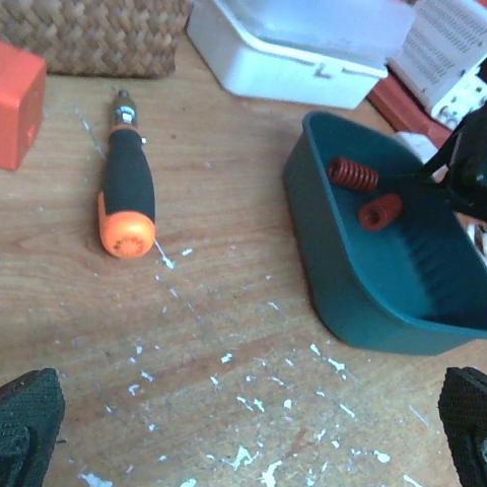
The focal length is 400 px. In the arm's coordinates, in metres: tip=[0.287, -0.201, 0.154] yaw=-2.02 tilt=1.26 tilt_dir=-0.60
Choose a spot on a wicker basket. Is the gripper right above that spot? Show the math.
Wicker basket: pixel (106, 38)
Spot straight below the gripper: below the picture
Error right in the picture ≈ -0.104 m
Error up in the picture ≈ 0.322 m
Picture right, in the arm's axes = (cos(yaw), sin(yaw)) = (cos(-2.02), sin(-2.02)) = (-0.434, -0.901)
Picture up, in the arm's axes = (-sin(yaw), cos(yaw)) = (0.901, -0.434)
Move = error right * picture right + error up * picture up = -0.104 * (-0.434, -0.901) + 0.322 * (0.901, -0.434) = (0.335, -0.046) m
New position = tip + move = (0.287, -0.201) + (0.335, -0.046) = (0.622, -0.247) m
Length of the move = sqrt(0.335^2 + (-0.046)^2) = 0.338 m
Lined up (within 0.02 m)? 0.338 >= 0.02, so no
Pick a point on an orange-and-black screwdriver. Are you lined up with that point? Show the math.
Orange-and-black screwdriver: pixel (126, 198)
Spot straight below the gripper: below the picture
Error right in the picture ≈ -0.044 m
Error up in the picture ≈ 0.155 m
Picture right, in the arm's axes = (cos(yaw), sin(yaw)) = (cos(-2.02), sin(-2.02)) = (-0.434, -0.901)
Picture up, in the arm's axes = (-sin(yaw), cos(yaw)) = (0.901, -0.434)
Move = error right * picture right + error up * picture up = -0.044 * (-0.434, -0.901) + 0.155 * (0.901, -0.434) = (0.159, -0.028) m
New position = tip + move = (0.287, -0.201) + (0.159, -0.028) = (0.446, -0.229) m
Length of the move = sqrt(0.159^2 + (-0.028)^2) = 0.161 m
Lined up (within 0.02 m)? 0.161 >= 0.02, so no
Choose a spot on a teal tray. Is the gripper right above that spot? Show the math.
Teal tray: pixel (408, 288)
Spot straight below the gripper: below the picture
Error right in the picture ≈ 0.231 m
Error up in the picture ≈ 0.202 m
Picture right, in the arm's axes = (cos(yaw), sin(yaw)) = (cos(-2.02), sin(-2.02)) = (-0.434, -0.901)
Picture up, in the arm's axes = (-sin(yaw), cos(yaw)) = (0.901, -0.434)
Move = error right * picture right + error up * picture up = 0.231 * (-0.434, -0.901) + 0.202 * (0.901, -0.434) = (0.082, -0.296) m
New position = tip + move = (0.287, -0.201) + (0.082, -0.296) = (0.369, -0.497) m
Length of the move = sqrt(0.082^2 + (-0.296)^2) = 0.307 m
Lined up (within 0.02 m)? 0.307 >= 0.02, so no
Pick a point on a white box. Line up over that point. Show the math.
White box: pixel (255, 68)
Spot straight below the gripper: below the picture
Error right in the picture ≈ 0.040 m
Error up in the picture ≈ 0.414 m
Picture right, in the arm's axes = (cos(yaw), sin(yaw)) = (cos(-2.02), sin(-2.02)) = (-0.434, -0.901)
Picture up, in the arm's axes = (-sin(yaw), cos(yaw)) = (0.901, -0.434)
Move = error right * picture right + error up * picture up = 0.040 * (-0.434, -0.901) + 0.414 * (0.901, -0.434) = (0.356, -0.216) m
New position = tip + move = (0.287, -0.201) + (0.356, -0.216) = (0.643, -0.417) m
Length of the move = sqrt(0.356^2 + (-0.216)^2) = 0.416 m
Lined up already (within 0.02 m)? 0.416 >= 0.02, so no
